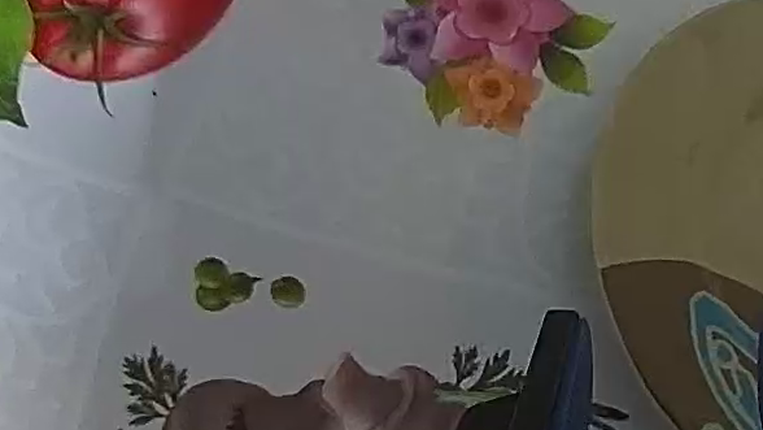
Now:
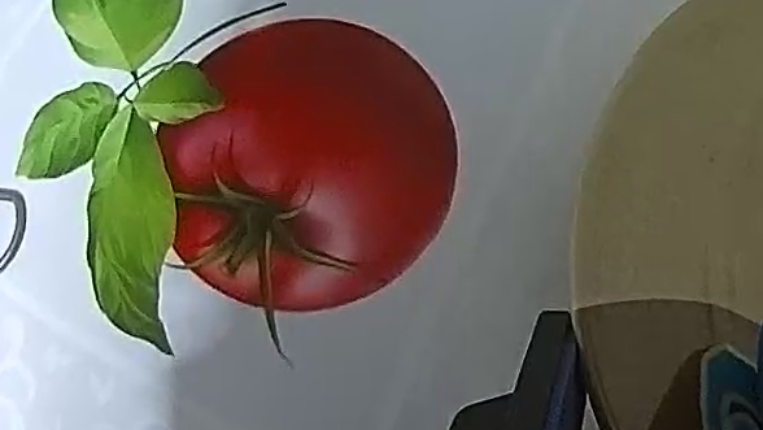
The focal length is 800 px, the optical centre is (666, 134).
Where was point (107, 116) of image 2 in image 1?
out of view
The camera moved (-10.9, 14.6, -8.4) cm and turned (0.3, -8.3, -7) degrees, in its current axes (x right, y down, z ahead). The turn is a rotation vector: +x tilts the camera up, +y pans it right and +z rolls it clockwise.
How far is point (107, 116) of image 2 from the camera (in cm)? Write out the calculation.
In image 1: out of view, so can't triangulate
Depth: about 14.6 cm
